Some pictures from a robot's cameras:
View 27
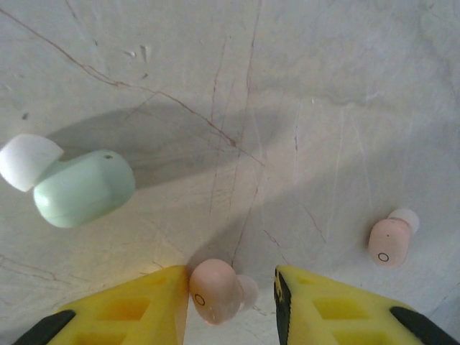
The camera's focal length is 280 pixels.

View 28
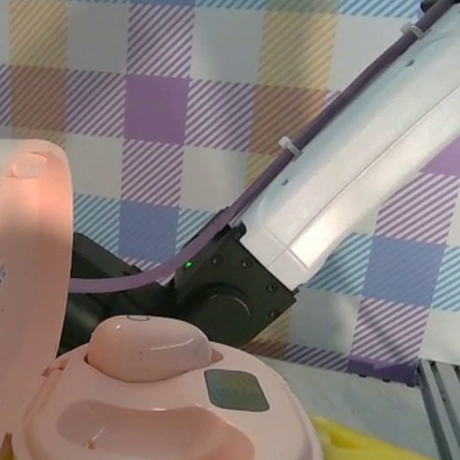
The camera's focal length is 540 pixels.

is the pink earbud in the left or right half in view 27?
right
